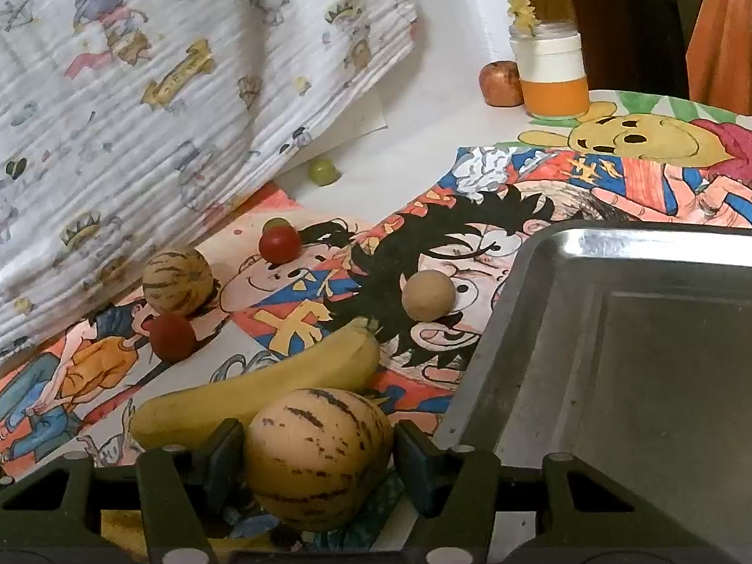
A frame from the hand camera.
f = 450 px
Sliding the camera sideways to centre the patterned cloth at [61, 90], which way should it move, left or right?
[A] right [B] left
B
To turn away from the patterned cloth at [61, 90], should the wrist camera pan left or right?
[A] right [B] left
A
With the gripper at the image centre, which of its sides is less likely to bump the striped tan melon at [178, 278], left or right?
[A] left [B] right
B
